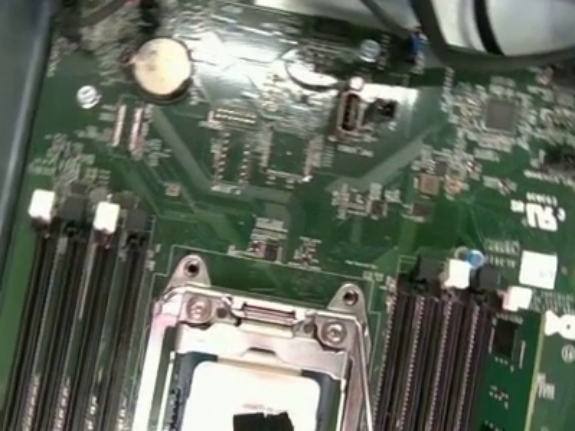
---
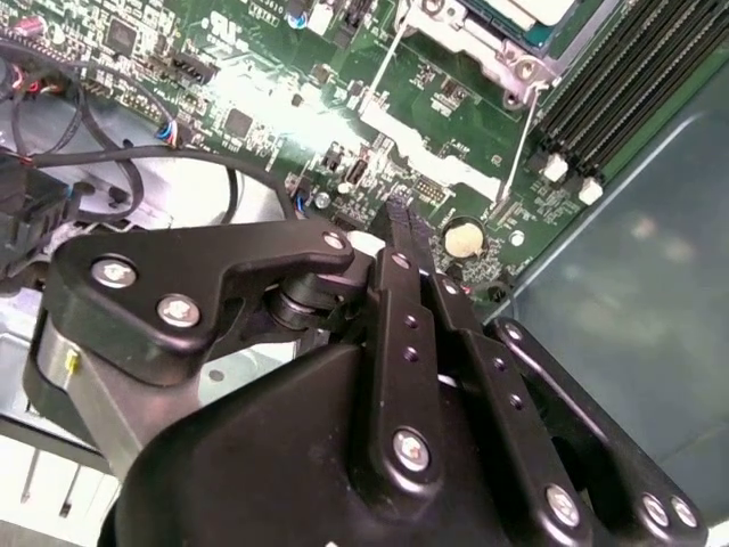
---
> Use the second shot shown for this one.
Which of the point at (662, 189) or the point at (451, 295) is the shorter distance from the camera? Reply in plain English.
Of the point at (451, 295) and the point at (662, 189), the one nearer the lens is the point at (451, 295).
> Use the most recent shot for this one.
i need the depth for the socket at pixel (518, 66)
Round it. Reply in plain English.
From the lens, the socket at pixel (518, 66) is about 18 cm away.
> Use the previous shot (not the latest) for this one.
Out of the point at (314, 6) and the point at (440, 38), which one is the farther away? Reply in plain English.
Depth comparison of the point at (314, 6) and the point at (440, 38): the farther is the point at (314, 6).
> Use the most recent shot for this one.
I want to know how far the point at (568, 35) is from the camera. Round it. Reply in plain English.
The range from the camera to the point at (568, 35) is 18 cm.
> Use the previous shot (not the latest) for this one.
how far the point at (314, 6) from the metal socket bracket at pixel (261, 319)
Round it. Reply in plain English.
The vector from the point at (314, 6) to the metal socket bracket at pixel (261, 319) has a length of 12 cm.
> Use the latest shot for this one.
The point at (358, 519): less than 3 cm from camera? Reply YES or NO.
NO
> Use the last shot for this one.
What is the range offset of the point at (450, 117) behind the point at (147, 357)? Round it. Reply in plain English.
The additional distance from the camera to the point at (450, 117), beyond the point at (147, 357), is 14 cm.
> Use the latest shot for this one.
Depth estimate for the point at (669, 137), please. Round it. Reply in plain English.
Along the camera's viewing axis, the point at (669, 137) is 19 cm out.
